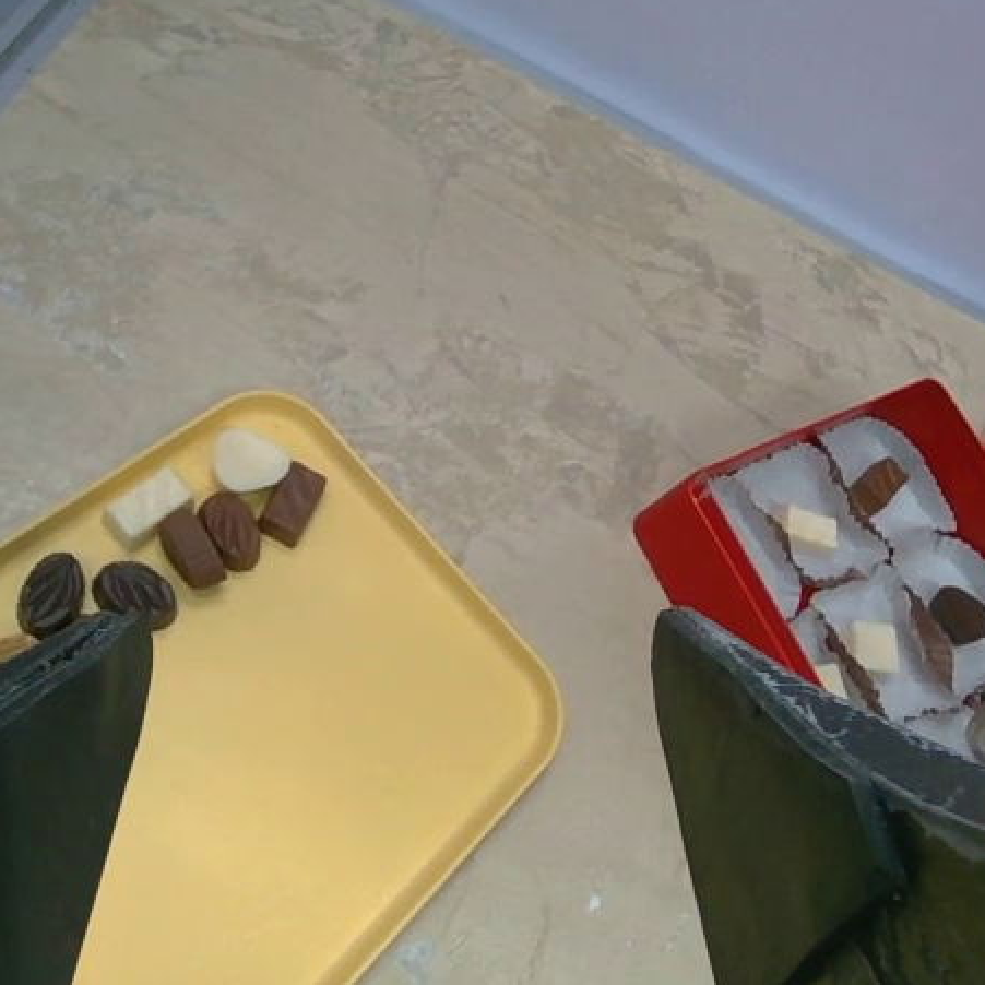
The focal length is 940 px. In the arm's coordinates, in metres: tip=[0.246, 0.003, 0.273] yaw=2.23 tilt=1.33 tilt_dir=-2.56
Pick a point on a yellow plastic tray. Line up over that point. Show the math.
Yellow plastic tray: at (352, 730)
Going straight down, the gripper lands at: (211, 830)
Offset right in the picture ≈ 0.055 m
Offset up in the picture ≈ 0.043 m
Picture right, in the arm's axes = (cos(yaw), sin(yaw)) = (cos(2.23), sin(2.23)) = (-0.612, 0.790)
Picture up, in the arm's axes = (-sin(yaw), cos(yaw)) = (-0.790, -0.612)
Move = offset right × picture right + offset up × picture up = 0.055 × (-0.612, 0.790) + 0.043 × (-0.790, -0.612) = (-0.068, 0.017) m
Goal = tip + move = (0.246, 0.003) + (-0.068, 0.017) = (0.178, 0.020) m
Distance to move = √((-0.068)² + 0.017²) = 0.070 m
Already lined up (within 0.02 m)? 0.070 ≥ 0.02, so no
